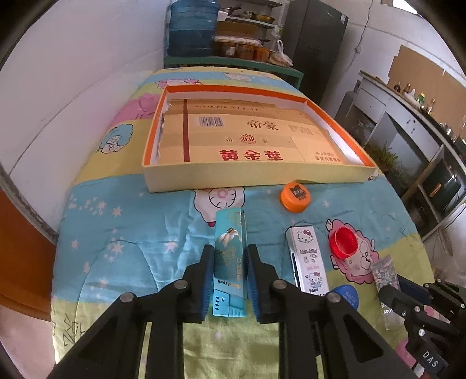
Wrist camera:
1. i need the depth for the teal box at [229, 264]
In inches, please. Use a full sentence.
The teal box at [229, 264] appears at a camera distance of 4.5 inches.
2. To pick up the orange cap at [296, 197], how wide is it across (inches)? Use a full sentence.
Side to side, the width of the orange cap at [296, 197] is about 1.2 inches.
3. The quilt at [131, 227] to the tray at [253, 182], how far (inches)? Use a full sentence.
Taking depth into account, the quilt and the tray are 4.7 inches apart.
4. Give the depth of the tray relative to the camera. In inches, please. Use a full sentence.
The distance from the camera to the tray is 6.7 inches.
